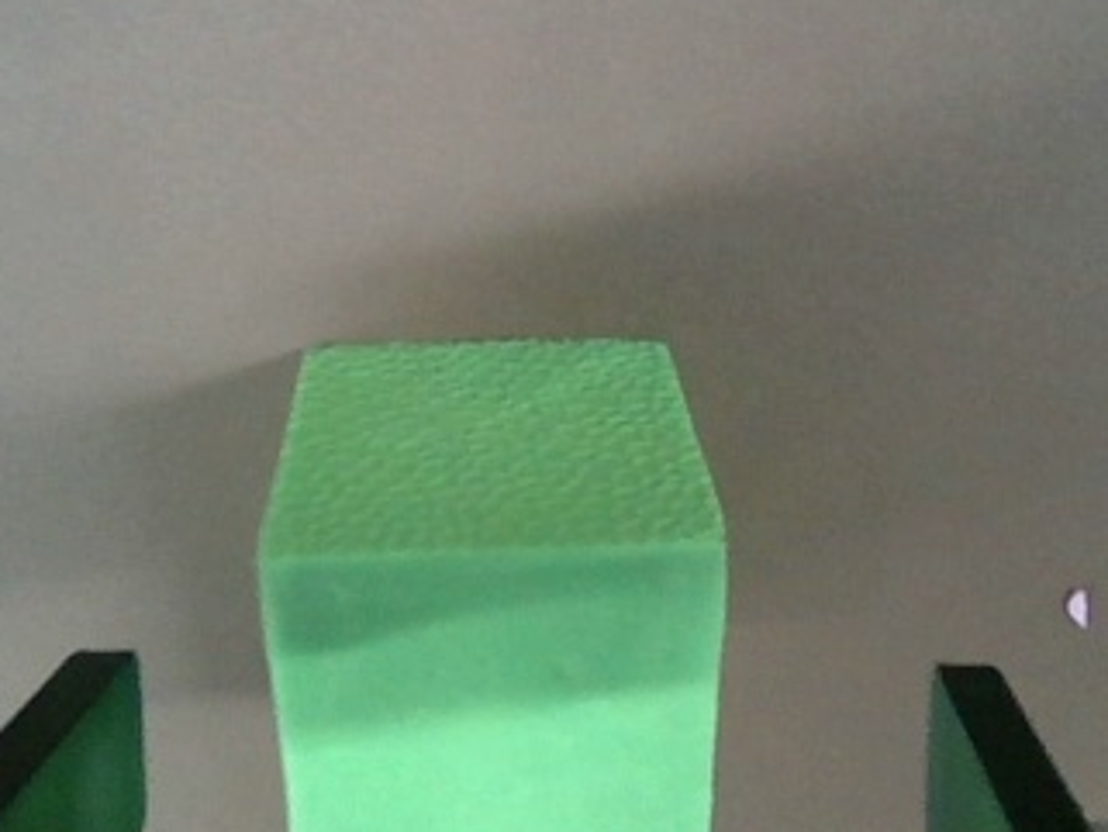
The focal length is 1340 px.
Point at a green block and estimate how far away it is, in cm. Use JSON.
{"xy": [491, 540], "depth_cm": 17.4}
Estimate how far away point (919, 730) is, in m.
0.269
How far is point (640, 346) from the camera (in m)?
0.226
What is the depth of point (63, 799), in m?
0.129
